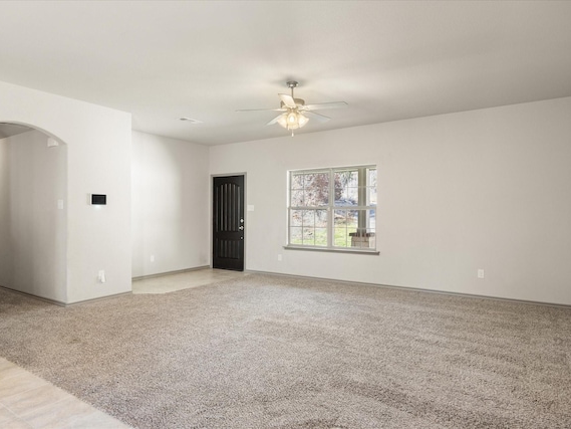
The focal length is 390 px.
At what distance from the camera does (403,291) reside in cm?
597

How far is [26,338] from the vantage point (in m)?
3.70

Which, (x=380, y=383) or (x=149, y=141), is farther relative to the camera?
(x=149, y=141)

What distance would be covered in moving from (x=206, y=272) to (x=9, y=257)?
10.6 feet

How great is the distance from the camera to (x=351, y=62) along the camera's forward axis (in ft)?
12.4

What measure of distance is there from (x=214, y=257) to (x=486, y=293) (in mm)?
5145

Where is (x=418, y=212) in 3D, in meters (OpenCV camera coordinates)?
(2.03, -0.03, 6.01)

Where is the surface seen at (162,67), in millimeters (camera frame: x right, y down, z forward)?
(-1225, -1453, 3870)

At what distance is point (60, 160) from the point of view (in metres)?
5.00

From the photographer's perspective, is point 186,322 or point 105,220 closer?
point 186,322

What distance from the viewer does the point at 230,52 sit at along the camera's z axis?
3515 millimetres

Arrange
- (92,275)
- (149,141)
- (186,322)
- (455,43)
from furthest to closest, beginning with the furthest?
(149,141)
(92,275)
(186,322)
(455,43)

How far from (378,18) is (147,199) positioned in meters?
5.35

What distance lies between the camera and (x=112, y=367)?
303cm

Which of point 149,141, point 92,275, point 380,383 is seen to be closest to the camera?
point 380,383

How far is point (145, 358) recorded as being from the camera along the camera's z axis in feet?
10.6

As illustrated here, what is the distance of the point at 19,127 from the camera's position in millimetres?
5467

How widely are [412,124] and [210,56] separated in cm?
359

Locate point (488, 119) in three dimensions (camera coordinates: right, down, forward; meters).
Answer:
(2.80, -1.32, 5.47)

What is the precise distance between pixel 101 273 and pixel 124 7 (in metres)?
3.66

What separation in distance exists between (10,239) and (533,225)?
7.51 metres

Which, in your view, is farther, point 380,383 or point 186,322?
point 186,322

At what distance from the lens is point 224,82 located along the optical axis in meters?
4.32
